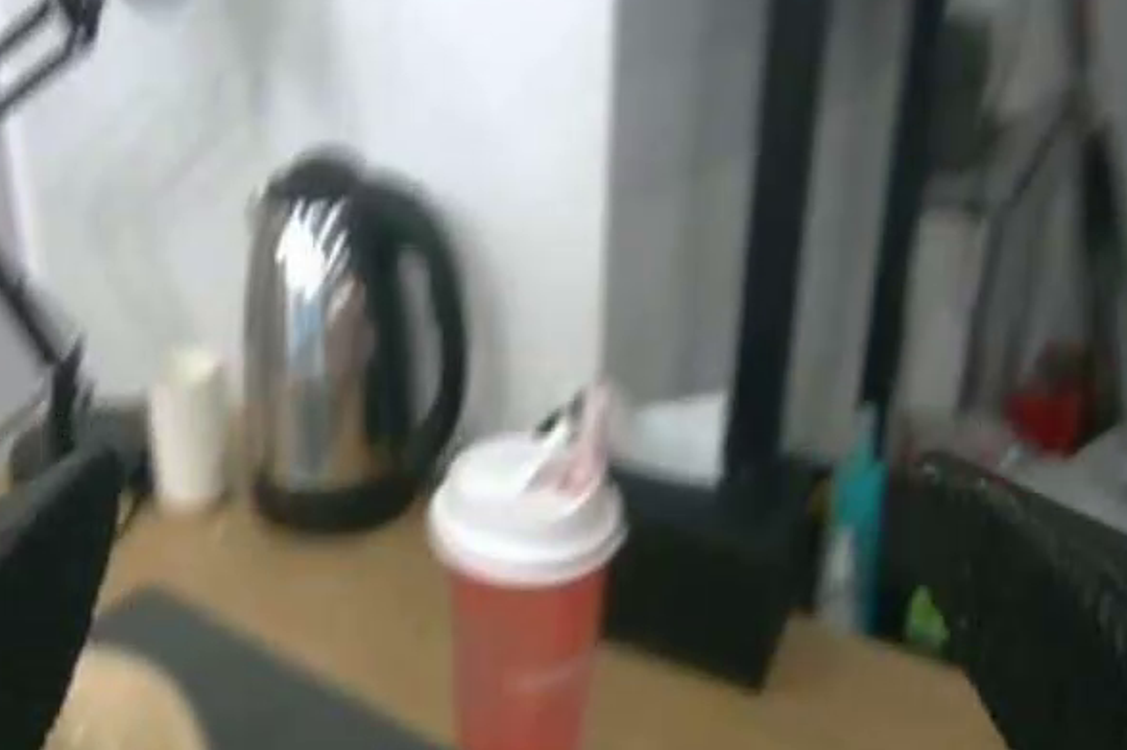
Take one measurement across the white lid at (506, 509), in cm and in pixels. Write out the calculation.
Real span ≈ 7.9 cm
Edges: (447, 475), (601, 563)
Span in the image = sqrt((601 - 447)^2 + (563 - 475)^2) = 177 px
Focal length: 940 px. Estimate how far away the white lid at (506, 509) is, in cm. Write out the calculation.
Depth = focal length * real span / span in the image = 940 * 7.9 / 177 = 42.0 cm
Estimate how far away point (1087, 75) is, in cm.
212.6
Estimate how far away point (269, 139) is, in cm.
92.3
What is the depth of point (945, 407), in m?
1.532
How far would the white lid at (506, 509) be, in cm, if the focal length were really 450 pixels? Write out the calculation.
Depth = focal length * real span / span in the image = 450 * 7.9 / 177 = 20.1 cm
